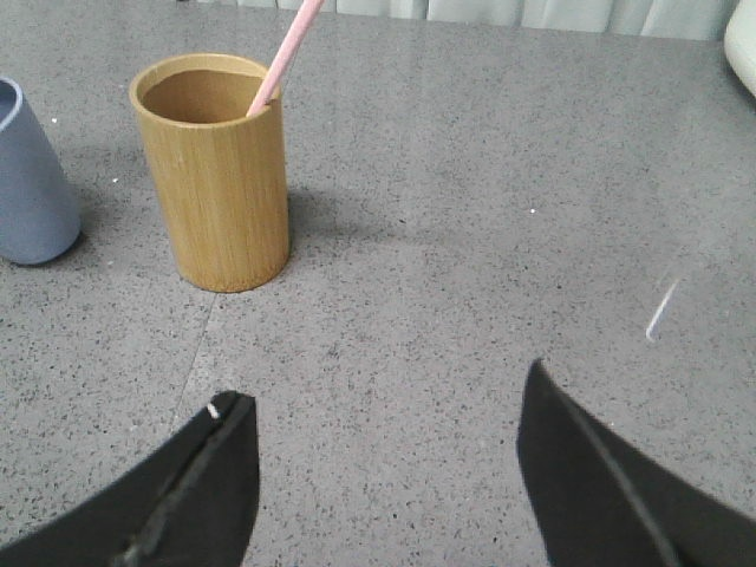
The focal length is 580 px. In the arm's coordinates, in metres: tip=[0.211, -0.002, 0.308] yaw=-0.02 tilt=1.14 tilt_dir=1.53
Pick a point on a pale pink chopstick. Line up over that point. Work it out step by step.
Pale pink chopstick: at (284, 54)
Going straight down, the gripper lands: below the picture
Gap right in the picture: about -0.047 m
Gap up in the picture: about 0.225 m
Picture right, in the arm's axes = (cos(yaw), sin(yaw)) = (cos(-0.02), sin(-0.02)) = (1.000, -0.020)
Picture up, in the arm's axes = (-sin(yaw), cos(yaw)) = (0.020, 1.000)
Move = gap right * picture right + gap up * picture up = -0.047 * (1.000, -0.020) + 0.225 * (0.020, 1.000) = (-0.042, 0.226) m
Goal = tip + move = (0.211, -0.002) + (-0.042, 0.226) = (0.169, 0.224) m
Distance to move = sqrt((-0.042)^2 + 0.226^2) = 0.230 m
Already lined up (within 0.02 m)? 0.230 >= 0.02, so no
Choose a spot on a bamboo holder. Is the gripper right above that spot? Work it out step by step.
Bamboo holder: at (219, 178)
Going straight down, the gripper lands: below the picture
Gap right in the picture: about -0.087 m
Gap up in the picture: about 0.206 m
Picture right, in the arm's axes = (cos(yaw), sin(yaw)) = (cos(-0.02), sin(-0.02)) = (1.000, -0.020)
Picture up, in the arm's axes = (-sin(yaw), cos(yaw)) = (0.020, 1.000)
Move = gap right * picture right + gap up * picture up = -0.087 * (1.000, -0.020) + 0.206 * (0.020, 1.000) = (-0.083, 0.208) m
Goal = tip + move = (0.211, -0.002) + (-0.083, 0.208) = (0.128, 0.206) m
Distance to move = sqrt((-0.083)^2 + 0.208^2) = 0.224 m
Lined up (within 0.02 m)? 0.224 >= 0.02, so no
